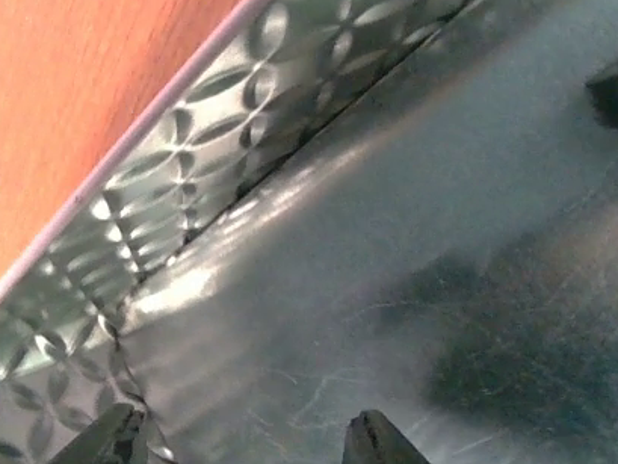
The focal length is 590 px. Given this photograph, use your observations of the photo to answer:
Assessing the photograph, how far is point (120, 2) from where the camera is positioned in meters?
0.130

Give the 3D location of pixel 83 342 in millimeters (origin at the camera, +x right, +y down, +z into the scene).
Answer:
(-52, 26, 132)

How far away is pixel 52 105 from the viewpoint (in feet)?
0.479

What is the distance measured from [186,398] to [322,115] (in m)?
0.072

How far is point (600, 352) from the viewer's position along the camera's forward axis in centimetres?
9.1

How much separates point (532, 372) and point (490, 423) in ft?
0.038

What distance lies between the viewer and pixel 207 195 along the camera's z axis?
103mm

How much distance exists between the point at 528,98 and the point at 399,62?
0.068 ft

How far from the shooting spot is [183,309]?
0.422 ft

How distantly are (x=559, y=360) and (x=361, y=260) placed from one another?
0.113 feet

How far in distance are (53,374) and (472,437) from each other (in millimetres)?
85

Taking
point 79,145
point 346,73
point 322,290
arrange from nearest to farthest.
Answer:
point 346,73 < point 322,290 < point 79,145

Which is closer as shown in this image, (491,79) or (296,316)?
(491,79)

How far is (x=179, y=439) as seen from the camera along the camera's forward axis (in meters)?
0.134

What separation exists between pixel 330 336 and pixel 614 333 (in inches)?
1.81

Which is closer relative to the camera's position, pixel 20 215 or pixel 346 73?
pixel 346 73

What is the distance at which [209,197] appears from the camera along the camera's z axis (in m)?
0.104

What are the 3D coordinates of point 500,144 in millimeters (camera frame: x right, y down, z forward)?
(29, -13, 94)

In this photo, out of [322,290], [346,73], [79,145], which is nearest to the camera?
[346,73]

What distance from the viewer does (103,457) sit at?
0.229ft

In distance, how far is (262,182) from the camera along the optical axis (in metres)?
0.113

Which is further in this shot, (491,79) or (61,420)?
(61,420)

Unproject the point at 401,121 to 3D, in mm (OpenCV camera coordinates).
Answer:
(15, -18, 100)
